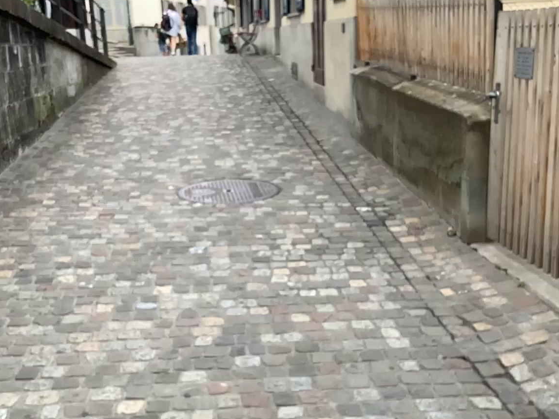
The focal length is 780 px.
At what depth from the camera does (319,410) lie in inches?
105

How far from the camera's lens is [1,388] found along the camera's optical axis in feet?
9.14

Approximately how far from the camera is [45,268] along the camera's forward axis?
13.2ft

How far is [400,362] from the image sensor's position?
3030 millimetres

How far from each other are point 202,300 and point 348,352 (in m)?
0.82

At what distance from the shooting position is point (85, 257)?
4.21 metres

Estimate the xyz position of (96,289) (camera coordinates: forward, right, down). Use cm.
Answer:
(374, -88, 39)

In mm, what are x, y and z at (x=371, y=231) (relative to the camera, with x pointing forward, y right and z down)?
(4692, 545, 132)

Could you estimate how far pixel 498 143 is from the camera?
4.06 meters

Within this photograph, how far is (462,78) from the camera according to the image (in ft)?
15.0

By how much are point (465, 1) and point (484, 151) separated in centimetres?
91

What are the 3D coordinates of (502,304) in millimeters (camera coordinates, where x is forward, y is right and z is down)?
(3523, 1001, 427)

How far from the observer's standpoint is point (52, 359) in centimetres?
302

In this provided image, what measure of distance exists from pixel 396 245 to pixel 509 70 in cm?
113

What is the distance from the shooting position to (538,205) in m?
3.66
